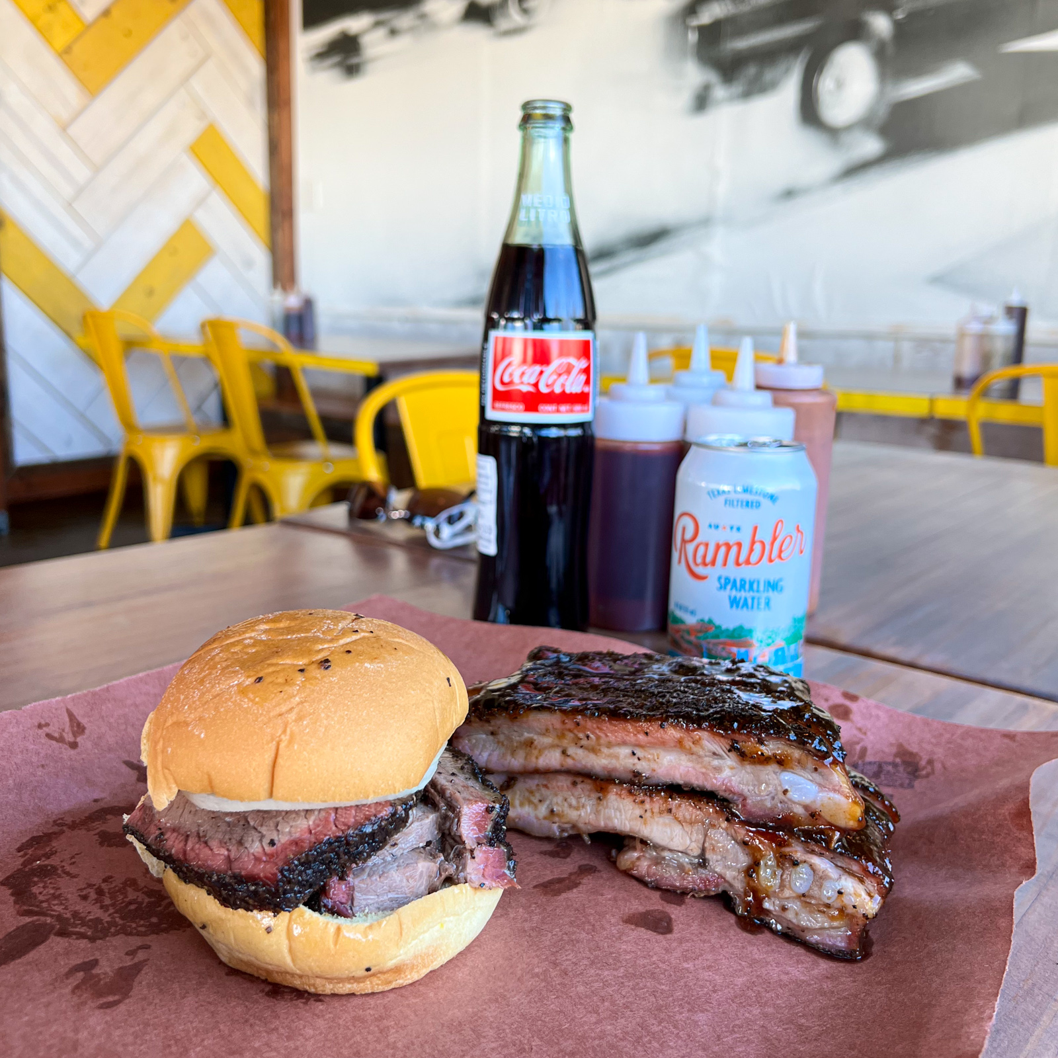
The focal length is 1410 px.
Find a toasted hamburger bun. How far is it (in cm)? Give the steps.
Position in the image: (338, 939)
Endpoints: (179, 910), (471, 939)
Apparent span = sqrt((471 - 179)^2 + (939 - 910)^2) = 293 px
True span ≈ 10.8 cm
Depth = focal length * true span / apparent span = 1410 * 10.8 / 293 = 52.0 cm
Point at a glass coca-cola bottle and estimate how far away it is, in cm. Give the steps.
Position in the image: (537, 396)
Endpoints: (529, 620), (546, 100)
Apparent span = sqrt((546 - 529)^2 + (620 - 100)^2) = 520 px
True span ≈ 26.7 cm
Depth = focal length * true span / apparent span = 1410 * 26.7 / 520 = 72.4 cm
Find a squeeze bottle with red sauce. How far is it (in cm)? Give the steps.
Position in the image: (633, 500)
Endpoints: (624, 629), (641, 333)
Apparent span = sqrt((641 - 624)^2 + (629 - 333)^2) = 296 px
True span ≈ 16.0 cm
Depth = focal length * true span / apparent span = 1410 * 16.0 / 296 = 76.2 cm
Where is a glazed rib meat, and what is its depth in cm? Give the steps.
Position in the image: (668, 732)
Endpoints: (474, 697), (842, 761)
Apparent span = sqrt((842 - 474)^2 + (761 - 697)^2) = 374 px
True span ≈ 15.5 cm
Depth = focal length * true span / apparent span = 1410 * 15.5 / 374 = 58.4 cm
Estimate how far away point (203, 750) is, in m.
0.527
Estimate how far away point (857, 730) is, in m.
0.673
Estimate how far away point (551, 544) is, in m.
0.755
